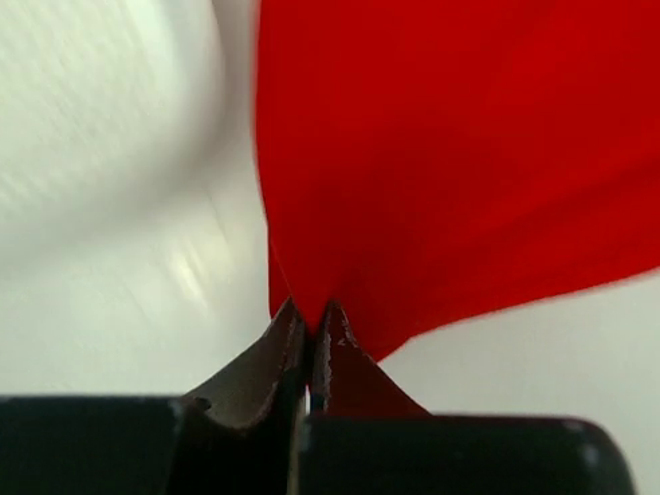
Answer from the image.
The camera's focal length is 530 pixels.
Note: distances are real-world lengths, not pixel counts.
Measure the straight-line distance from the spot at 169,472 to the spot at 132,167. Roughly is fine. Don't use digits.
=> fourteen inches
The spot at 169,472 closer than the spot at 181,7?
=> yes
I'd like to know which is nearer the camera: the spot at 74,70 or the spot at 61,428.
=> the spot at 61,428
